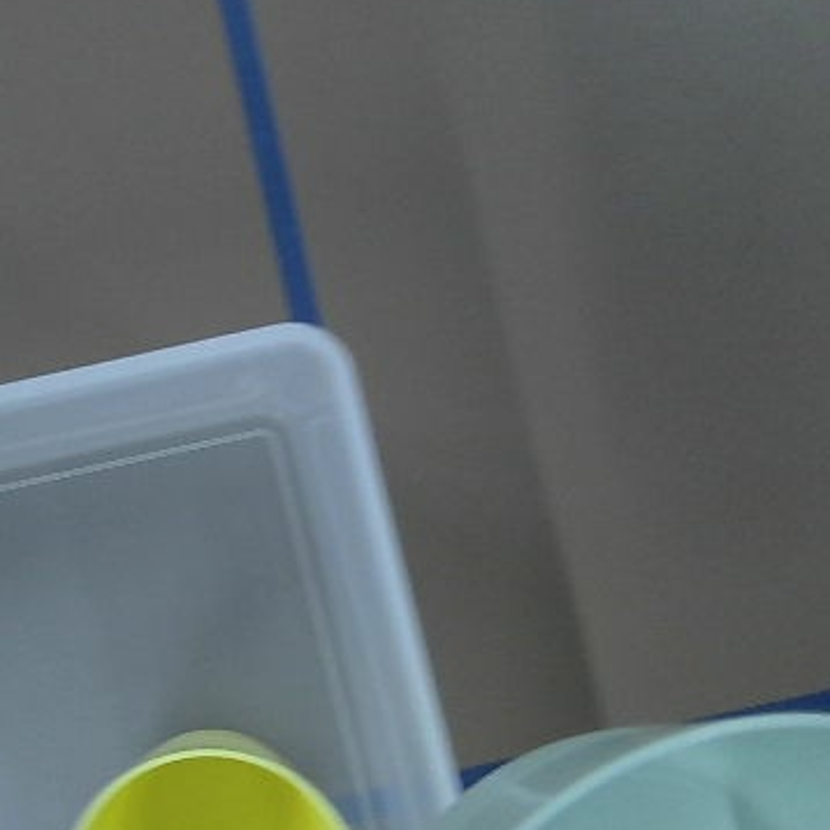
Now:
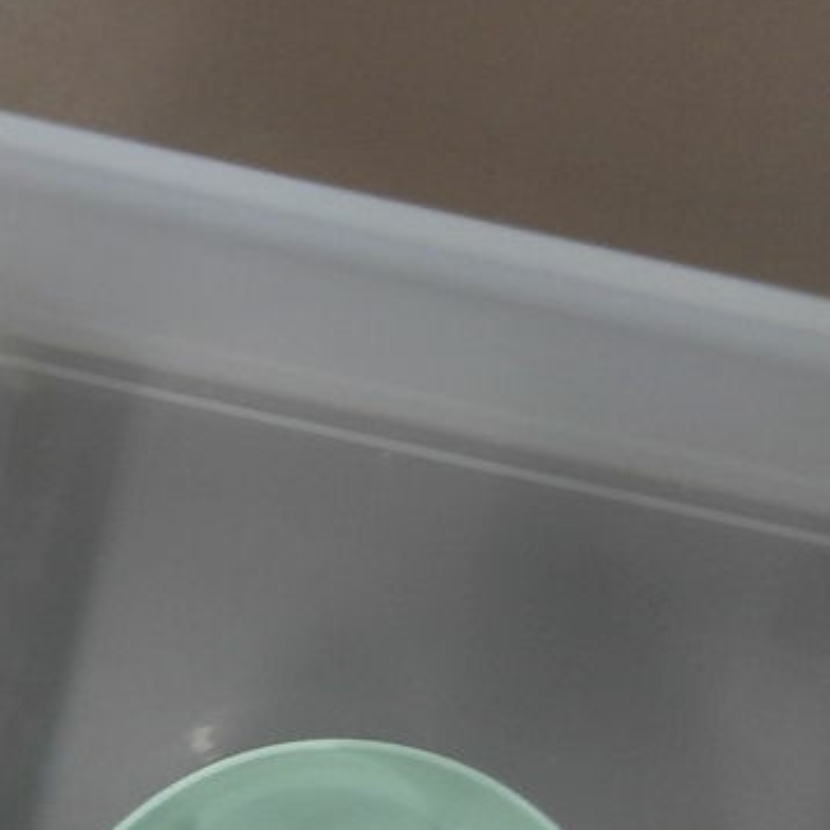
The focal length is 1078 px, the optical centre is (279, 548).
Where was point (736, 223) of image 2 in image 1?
out of view
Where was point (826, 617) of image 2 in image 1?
out of view
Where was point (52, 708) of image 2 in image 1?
out of view
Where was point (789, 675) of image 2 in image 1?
out of view
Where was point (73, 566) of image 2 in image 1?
out of view
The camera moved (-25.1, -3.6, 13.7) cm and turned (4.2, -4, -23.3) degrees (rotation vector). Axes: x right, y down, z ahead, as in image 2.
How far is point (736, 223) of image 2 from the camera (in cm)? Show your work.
Same point in image 1: out of view, so can't triangulate
Estimated depth ~ 24.1 cm
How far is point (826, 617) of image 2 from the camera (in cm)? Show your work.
Same point in image 1: out of view, so can't triangulate
Estimated depth ~ 23.8 cm
